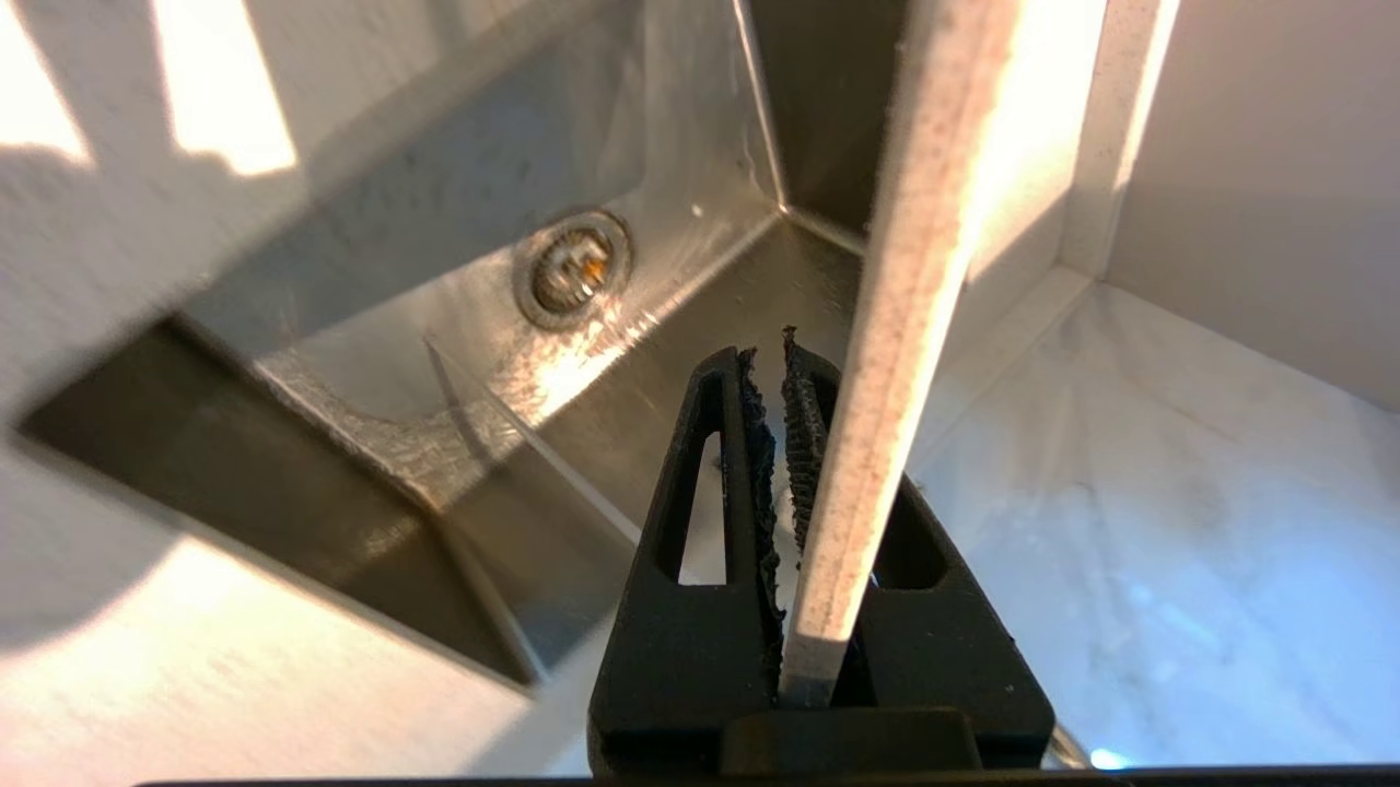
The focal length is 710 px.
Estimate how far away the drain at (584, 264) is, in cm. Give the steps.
Physical size ≈ 11.5 cm
Edge pixels: (516, 298), (629, 243)
Apparent size = √((629 − 516)² + (298 − 243)²) = 126 px
Depth = focal length × physical size ÷ apparent size = 710 × 11.5 ÷ 126 = 64.8 cm
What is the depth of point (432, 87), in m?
0.25
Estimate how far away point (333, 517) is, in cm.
44.9
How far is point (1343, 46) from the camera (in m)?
0.46
